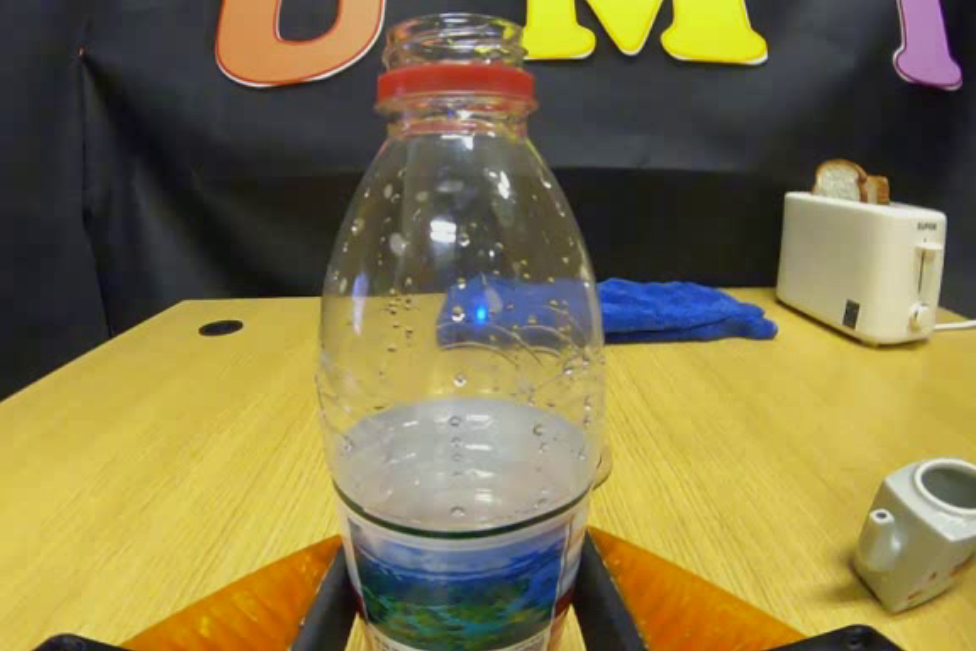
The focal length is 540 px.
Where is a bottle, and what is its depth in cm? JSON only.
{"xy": [463, 314], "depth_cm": 8.7}
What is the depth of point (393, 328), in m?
0.089
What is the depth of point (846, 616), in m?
0.147
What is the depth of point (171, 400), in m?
0.373
